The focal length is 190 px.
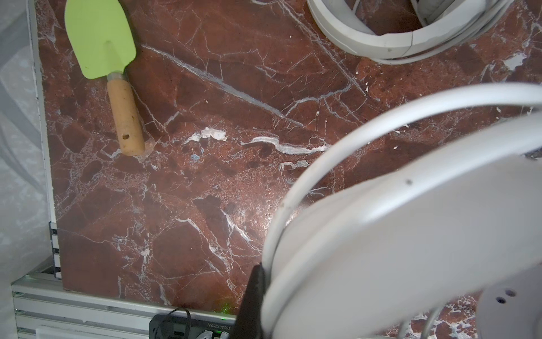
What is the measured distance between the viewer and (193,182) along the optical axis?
0.25 meters

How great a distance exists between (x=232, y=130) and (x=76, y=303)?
34.7 centimetres

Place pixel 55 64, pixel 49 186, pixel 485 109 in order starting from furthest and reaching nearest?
pixel 49 186 → pixel 55 64 → pixel 485 109

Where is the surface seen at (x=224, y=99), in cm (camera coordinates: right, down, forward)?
(-5.5, -7.7, 22.7)

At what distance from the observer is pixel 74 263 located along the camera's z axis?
0.28 m

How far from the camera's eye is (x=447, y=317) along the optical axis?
0.25m

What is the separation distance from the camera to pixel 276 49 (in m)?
0.21

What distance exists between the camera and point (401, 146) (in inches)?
8.77

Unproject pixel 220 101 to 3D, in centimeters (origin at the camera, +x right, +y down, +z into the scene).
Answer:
(-5.9, -7.5, 22.8)

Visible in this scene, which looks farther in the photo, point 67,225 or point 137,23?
point 67,225

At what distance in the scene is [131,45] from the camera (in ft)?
0.71

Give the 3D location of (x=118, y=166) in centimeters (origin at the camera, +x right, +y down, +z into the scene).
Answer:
(-19.8, -0.3, 24.9)

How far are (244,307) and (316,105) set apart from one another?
0.20 meters

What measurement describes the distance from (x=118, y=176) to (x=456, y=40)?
382mm

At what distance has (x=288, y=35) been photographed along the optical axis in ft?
0.70

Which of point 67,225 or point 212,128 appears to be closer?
point 212,128

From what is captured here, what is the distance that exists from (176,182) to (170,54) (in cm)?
14.4

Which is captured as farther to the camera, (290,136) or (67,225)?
(67,225)

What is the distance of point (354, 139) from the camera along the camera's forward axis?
0.06 m

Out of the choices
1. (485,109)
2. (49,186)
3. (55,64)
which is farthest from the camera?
(49,186)

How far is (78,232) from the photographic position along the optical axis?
269 mm

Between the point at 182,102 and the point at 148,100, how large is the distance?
0.04 metres

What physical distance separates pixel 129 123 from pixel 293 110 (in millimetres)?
184
